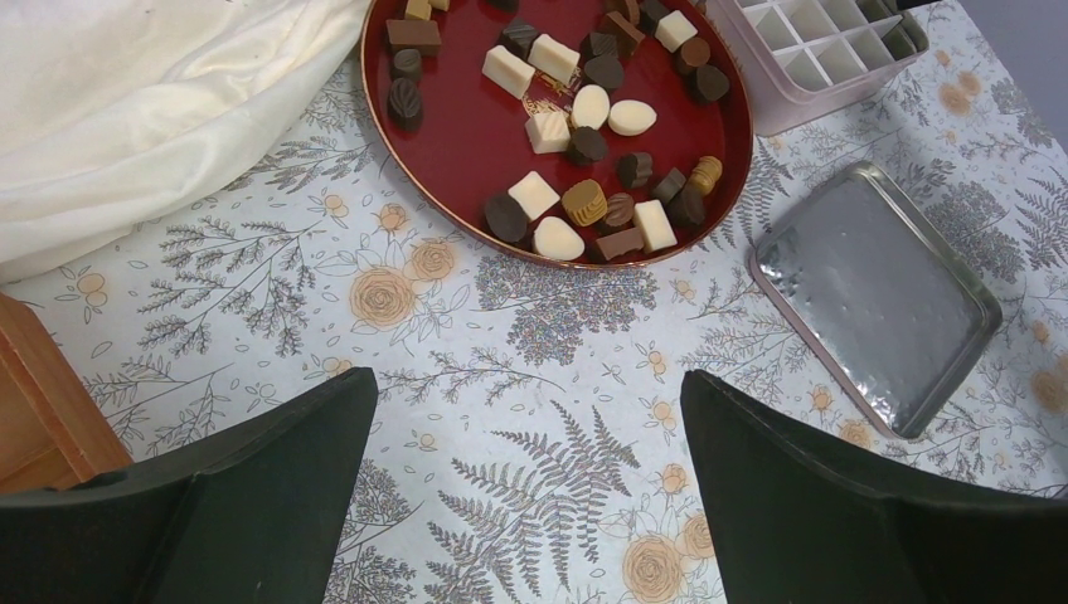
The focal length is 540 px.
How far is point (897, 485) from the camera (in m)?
0.071
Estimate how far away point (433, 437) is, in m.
0.321
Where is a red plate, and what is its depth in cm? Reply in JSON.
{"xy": [465, 157], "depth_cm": 37.9}
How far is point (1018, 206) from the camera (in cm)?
53.0
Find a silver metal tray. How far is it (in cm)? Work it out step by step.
Location: (892, 308)
Edge pixels: (798, 205), (957, 386)
Size in the image = √((957 - 798)² + (386 - 205)²) = 241 px
Physical size ≈ 19.2 cm
Depth = focal length · physical size / size in the image = 540 · 19.2 / 241 = 43.0 cm
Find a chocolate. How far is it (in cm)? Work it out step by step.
Location: (406, 100)
Edge pixels: (404, 78), (404, 130)
Size in the image = 130 - 78 = 52 px
Physical size ≈ 3.6 cm
Depth = focal length · physical size / size in the image = 540 · 3.6 / 52 = 37.4 cm
